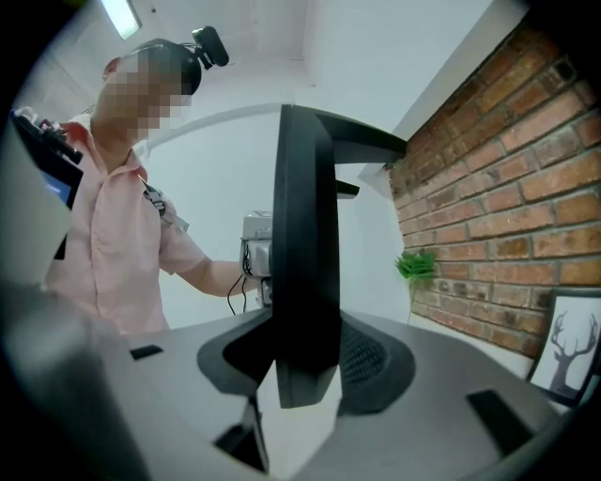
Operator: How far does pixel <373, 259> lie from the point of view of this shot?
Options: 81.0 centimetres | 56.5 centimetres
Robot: 56.5 centimetres
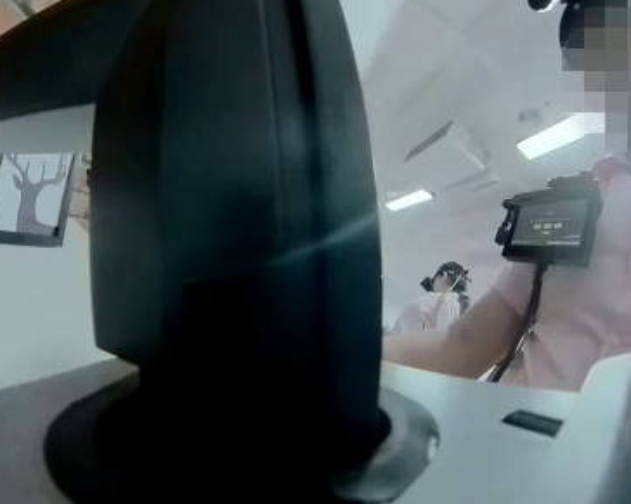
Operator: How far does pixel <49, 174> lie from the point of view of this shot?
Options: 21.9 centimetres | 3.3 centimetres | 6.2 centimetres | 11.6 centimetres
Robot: 21.9 centimetres
